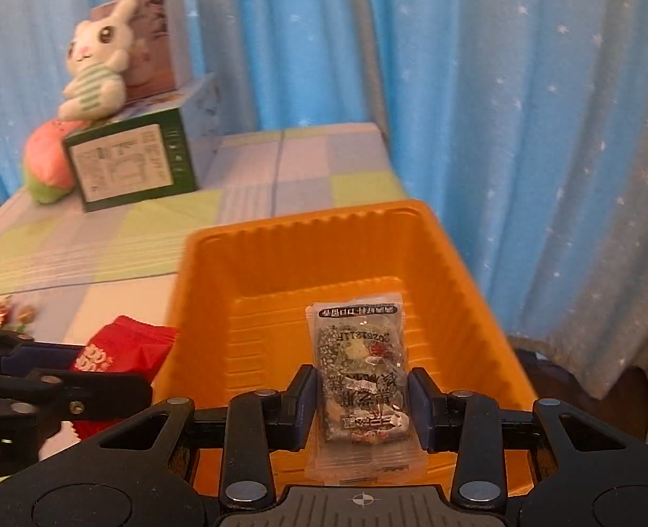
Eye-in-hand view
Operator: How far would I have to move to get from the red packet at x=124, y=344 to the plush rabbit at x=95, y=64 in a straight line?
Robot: Approximately 0.514 m.
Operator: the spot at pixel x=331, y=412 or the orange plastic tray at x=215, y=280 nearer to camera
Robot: The spot at pixel x=331, y=412.
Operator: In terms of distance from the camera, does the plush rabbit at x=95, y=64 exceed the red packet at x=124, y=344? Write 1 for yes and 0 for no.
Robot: 1
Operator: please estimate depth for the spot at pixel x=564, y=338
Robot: Approximately 1.015 m.
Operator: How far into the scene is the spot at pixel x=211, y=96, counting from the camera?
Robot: Approximately 0.638 m.
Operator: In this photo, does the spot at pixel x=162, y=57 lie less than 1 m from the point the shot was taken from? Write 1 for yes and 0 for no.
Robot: 1
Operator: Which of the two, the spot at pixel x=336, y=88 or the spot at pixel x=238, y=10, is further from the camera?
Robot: The spot at pixel x=336, y=88.
